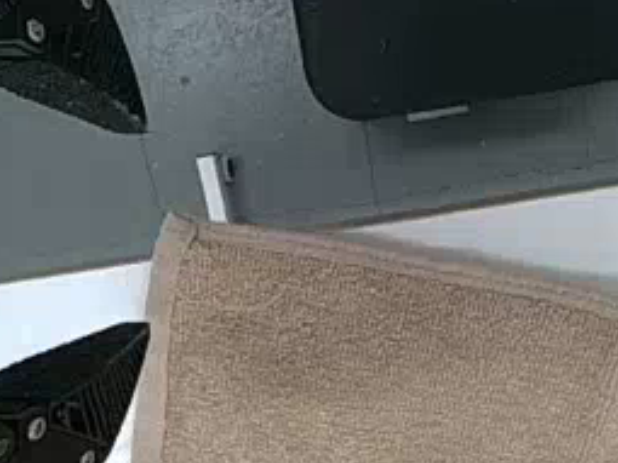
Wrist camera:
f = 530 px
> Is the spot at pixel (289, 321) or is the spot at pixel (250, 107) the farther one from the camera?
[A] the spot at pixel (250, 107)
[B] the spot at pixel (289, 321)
A
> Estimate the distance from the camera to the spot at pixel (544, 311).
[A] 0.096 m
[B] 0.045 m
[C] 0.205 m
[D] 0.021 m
C
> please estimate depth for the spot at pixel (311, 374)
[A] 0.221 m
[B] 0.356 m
A
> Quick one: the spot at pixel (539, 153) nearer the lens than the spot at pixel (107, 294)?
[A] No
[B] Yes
A
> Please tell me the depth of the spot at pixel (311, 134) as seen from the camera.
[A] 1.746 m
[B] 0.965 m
B
